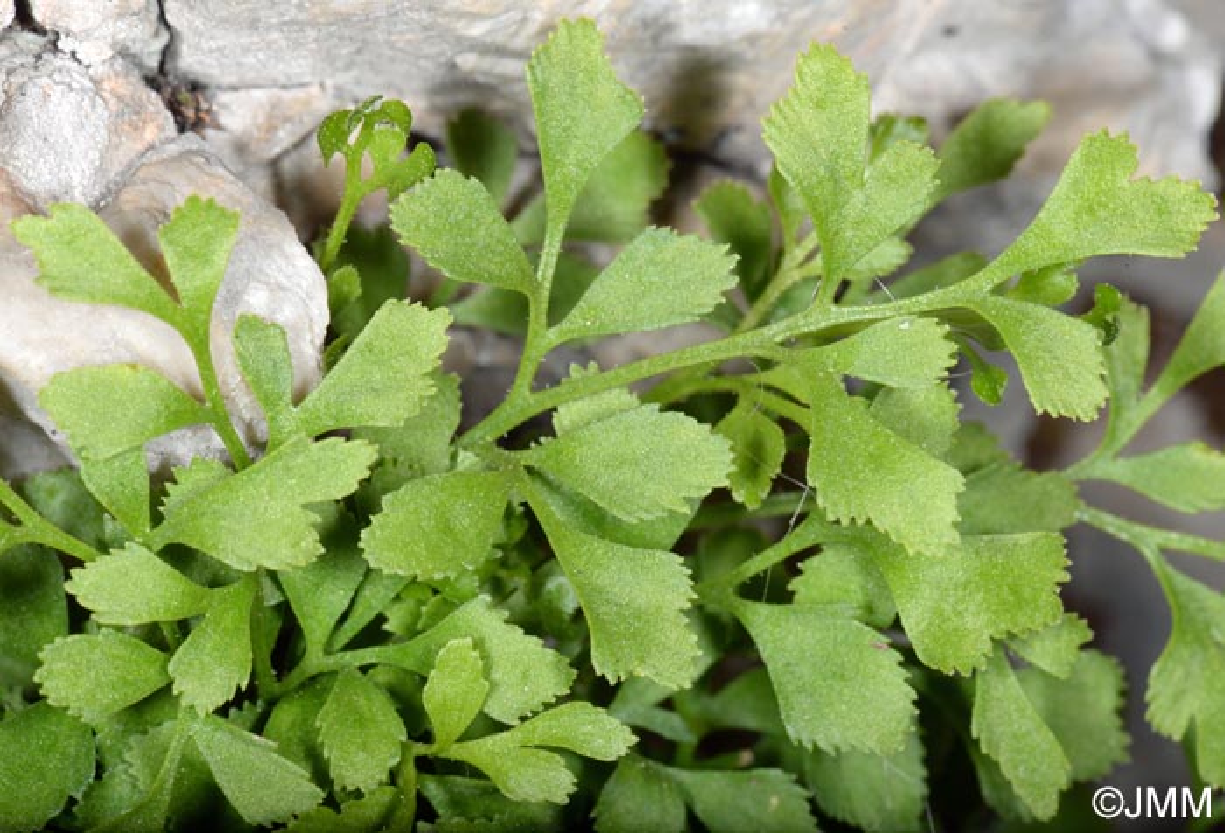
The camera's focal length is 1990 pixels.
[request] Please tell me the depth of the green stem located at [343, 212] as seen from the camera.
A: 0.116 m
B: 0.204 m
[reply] A
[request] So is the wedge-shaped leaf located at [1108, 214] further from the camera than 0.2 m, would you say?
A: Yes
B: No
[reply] B
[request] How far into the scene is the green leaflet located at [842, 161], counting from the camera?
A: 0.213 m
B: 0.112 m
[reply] B
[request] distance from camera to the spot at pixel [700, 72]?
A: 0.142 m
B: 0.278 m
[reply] A
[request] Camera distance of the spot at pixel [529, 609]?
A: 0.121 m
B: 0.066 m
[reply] A
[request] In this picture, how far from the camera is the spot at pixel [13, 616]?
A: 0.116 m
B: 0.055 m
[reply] A
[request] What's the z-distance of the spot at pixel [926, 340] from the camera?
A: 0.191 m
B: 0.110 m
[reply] B
